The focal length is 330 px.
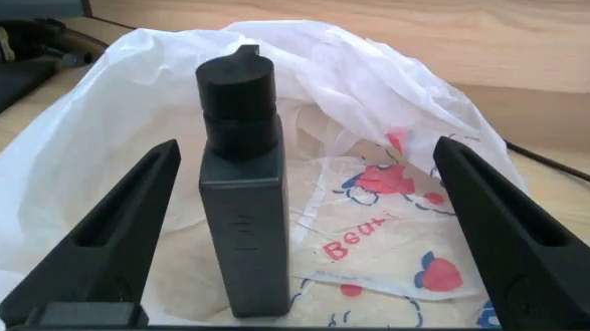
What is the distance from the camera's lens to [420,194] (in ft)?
0.842

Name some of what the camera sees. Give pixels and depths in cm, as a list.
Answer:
- dark bottle (246,223): 13.6 cm
- shopping bag (96,112): 16.4 cm

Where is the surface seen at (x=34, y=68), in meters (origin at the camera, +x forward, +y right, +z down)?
(0.464, -0.380, -0.142)

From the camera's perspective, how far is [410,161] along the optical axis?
0.853ft

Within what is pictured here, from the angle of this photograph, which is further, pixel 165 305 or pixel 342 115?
pixel 342 115

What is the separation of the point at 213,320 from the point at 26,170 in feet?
0.387

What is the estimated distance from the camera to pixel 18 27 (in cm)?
48.4

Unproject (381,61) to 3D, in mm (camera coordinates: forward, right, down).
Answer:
(257, 67, -81)

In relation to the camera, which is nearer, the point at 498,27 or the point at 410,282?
the point at 410,282

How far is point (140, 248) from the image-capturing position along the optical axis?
0.086 metres

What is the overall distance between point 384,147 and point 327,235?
0.105m

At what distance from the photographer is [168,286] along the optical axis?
0.198m

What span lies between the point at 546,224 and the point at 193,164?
202mm

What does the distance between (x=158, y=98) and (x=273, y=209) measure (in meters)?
0.116

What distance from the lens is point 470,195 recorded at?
0.096 metres

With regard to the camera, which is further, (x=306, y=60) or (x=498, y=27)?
(x=498, y=27)

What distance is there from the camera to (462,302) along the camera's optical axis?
187mm

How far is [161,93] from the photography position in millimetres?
198
